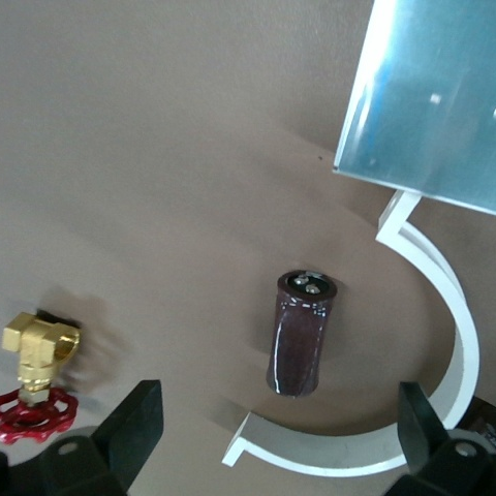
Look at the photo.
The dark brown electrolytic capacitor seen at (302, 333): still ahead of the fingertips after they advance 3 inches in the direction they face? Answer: Nope
